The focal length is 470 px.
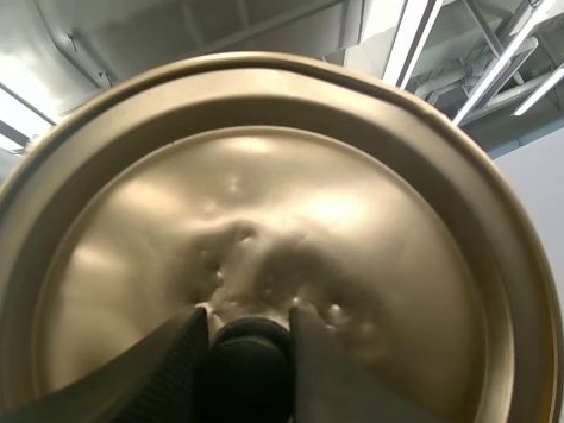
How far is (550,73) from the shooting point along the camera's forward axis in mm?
4368

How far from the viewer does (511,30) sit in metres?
3.497

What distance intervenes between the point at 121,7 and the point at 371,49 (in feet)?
5.203

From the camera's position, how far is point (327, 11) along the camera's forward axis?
237.6 centimetres

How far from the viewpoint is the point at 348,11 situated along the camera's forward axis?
2414 millimetres

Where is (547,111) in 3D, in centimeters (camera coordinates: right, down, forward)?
(283.1, -107.2, 479.3)

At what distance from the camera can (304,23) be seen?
2.395 metres

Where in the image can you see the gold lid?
(268, 201)

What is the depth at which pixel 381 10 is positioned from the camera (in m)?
2.466

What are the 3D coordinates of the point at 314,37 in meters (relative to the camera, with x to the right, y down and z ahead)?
(0.179, -0.951, 2.514)

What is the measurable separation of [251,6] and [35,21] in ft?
3.128

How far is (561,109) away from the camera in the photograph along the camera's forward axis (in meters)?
4.723

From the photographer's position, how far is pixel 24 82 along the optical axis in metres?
2.237
